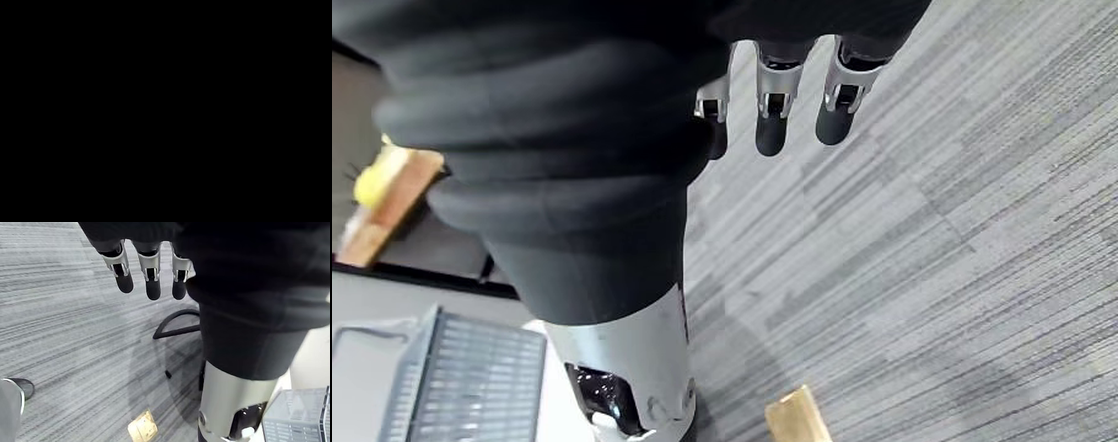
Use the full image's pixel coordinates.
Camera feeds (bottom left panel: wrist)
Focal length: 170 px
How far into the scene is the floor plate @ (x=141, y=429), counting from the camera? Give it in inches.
28.3
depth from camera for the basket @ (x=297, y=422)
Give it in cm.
59.1
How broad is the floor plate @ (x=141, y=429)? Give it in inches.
4.3
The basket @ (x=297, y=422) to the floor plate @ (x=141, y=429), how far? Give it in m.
0.580
